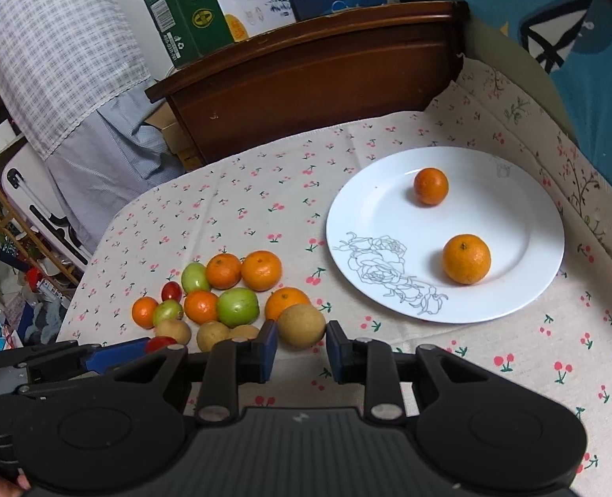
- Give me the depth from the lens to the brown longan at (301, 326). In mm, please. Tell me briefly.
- The camera is 140mm from the brown longan at (301, 326).
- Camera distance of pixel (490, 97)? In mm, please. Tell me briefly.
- I'd say 245mm.
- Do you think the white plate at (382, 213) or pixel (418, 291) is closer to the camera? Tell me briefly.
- Pixel (418, 291) is nearer.
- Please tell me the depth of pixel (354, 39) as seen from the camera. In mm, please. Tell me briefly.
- It's about 309mm away.
